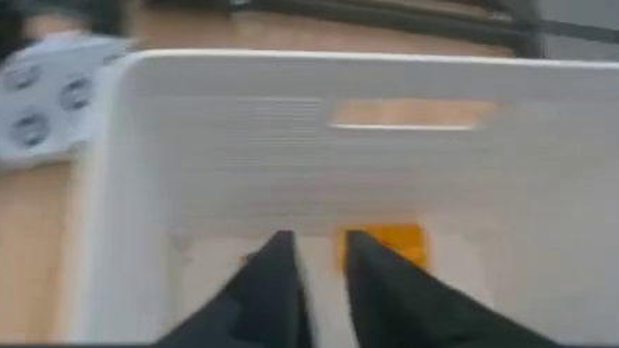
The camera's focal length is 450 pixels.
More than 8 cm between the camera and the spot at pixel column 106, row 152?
Yes.
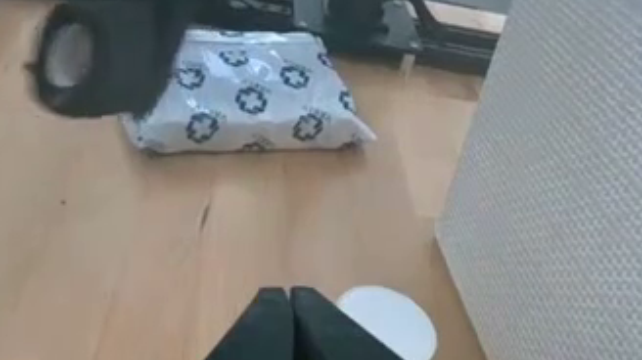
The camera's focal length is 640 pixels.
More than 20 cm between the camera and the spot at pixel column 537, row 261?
Yes.
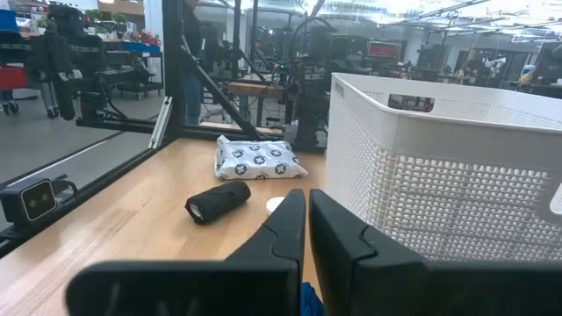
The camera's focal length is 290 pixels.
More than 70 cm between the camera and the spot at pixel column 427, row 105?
No.
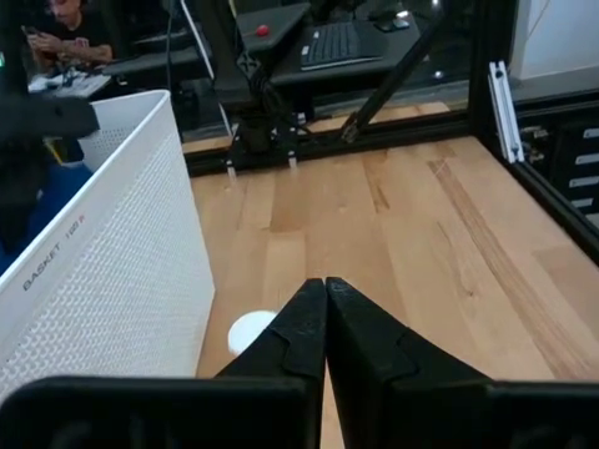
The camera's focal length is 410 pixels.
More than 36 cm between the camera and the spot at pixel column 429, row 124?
Yes.
